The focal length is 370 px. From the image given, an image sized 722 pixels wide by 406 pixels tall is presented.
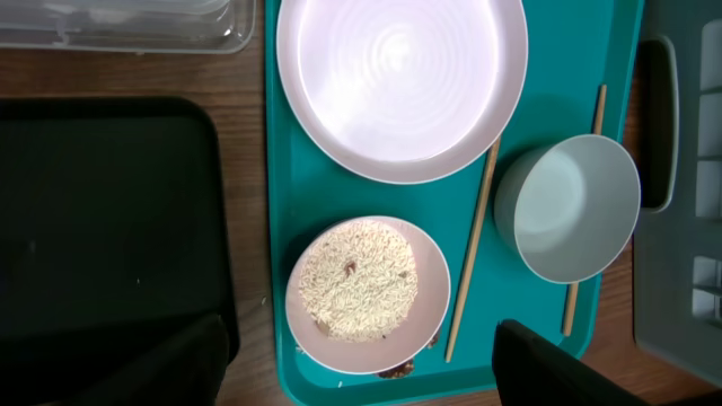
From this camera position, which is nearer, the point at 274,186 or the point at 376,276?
the point at 274,186

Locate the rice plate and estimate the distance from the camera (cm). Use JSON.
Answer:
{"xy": [367, 287], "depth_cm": 28.9}

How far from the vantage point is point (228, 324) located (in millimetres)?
286

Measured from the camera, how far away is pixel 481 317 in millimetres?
339

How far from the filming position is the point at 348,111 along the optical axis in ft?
0.88

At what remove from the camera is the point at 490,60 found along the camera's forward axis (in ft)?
0.93

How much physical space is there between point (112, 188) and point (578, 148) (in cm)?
34.9

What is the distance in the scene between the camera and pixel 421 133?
0.939ft

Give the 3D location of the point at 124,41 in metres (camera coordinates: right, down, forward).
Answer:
(-0.152, -0.104, 0.232)

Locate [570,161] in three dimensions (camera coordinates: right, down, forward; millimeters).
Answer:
(182, -37, 319)

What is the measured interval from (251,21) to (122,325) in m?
0.23

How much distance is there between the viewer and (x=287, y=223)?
0.915 feet

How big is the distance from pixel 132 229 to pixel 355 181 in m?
0.16

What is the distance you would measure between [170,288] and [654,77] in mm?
437

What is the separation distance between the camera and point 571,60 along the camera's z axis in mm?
309

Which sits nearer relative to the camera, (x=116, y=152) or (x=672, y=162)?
(x=116, y=152)

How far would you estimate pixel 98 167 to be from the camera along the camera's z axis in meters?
0.24

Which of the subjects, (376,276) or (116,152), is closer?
(116,152)
